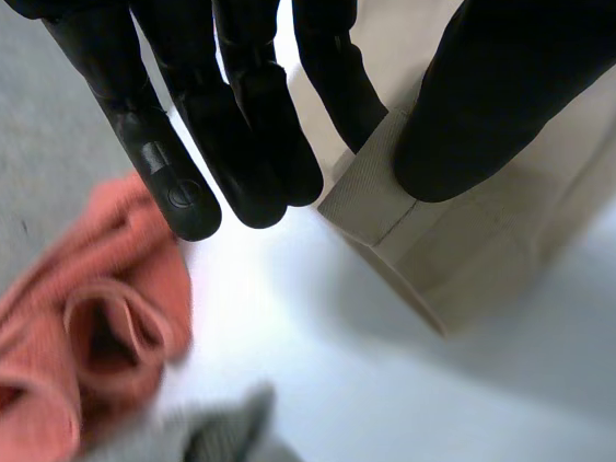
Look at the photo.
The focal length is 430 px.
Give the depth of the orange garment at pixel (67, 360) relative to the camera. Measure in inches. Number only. 10
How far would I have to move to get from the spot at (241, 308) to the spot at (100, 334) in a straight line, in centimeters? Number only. 12
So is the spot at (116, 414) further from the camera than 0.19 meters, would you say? Yes.
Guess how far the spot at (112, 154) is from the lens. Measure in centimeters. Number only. 53
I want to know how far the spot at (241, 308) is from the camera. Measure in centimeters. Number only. 26
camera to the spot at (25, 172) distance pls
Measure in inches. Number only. 19
